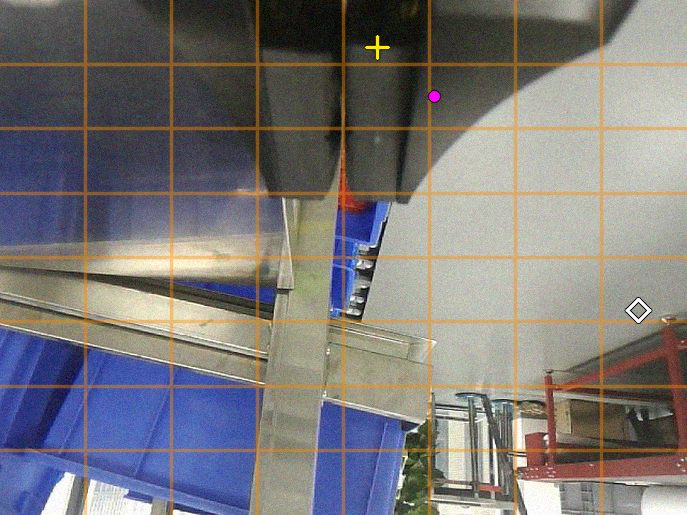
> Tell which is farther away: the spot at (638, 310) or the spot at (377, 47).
spot at (638, 310)
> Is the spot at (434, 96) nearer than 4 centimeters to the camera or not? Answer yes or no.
No
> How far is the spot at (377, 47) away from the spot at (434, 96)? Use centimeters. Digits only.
1.0
